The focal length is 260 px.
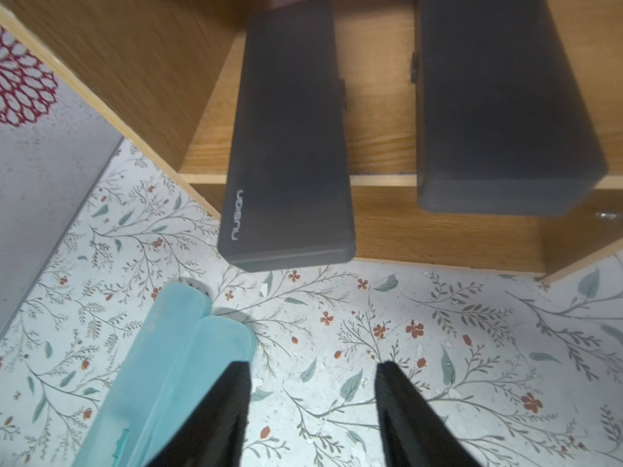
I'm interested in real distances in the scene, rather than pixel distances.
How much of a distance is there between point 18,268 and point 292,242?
624 millimetres

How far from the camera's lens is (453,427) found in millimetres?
239

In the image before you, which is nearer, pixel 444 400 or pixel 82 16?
pixel 82 16

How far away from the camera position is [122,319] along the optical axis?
1.212ft

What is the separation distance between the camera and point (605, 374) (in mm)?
230

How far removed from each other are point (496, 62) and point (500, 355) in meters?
0.241

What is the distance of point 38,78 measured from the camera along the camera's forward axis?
0.485 metres

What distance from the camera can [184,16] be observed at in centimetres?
19.1

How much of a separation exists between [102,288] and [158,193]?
16.1 cm

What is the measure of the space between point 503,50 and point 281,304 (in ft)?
0.948

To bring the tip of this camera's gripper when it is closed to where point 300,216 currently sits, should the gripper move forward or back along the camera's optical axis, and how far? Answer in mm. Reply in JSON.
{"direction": "forward", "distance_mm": 36}

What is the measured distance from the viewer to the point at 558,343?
0.246m

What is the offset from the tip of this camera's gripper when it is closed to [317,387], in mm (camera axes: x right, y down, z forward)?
(6, 102, 181)

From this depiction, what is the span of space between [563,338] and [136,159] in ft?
2.197

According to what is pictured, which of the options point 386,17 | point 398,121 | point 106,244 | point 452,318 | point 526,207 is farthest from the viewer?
point 106,244

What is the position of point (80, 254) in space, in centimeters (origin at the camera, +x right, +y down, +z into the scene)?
(-38.5, 3.2, 43.6)

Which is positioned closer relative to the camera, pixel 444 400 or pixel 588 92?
pixel 588 92

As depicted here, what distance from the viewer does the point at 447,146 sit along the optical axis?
4.81 inches

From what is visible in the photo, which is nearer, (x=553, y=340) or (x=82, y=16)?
(x=82, y=16)

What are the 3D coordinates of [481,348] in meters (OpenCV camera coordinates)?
(0.168, 0.105, 0.258)

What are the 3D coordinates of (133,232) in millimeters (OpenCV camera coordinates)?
(-293, -2, 431)

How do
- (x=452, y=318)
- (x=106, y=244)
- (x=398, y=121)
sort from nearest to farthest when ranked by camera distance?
(x=398, y=121)
(x=452, y=318)
(x=106, y=244)

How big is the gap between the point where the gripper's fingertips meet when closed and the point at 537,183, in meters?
0.117

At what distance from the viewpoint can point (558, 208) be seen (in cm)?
11.7

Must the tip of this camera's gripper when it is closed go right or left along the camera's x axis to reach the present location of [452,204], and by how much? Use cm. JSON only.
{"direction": "right", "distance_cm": 6.9}

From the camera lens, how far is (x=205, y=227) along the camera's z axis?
1.314ft

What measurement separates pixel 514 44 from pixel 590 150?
0.069m
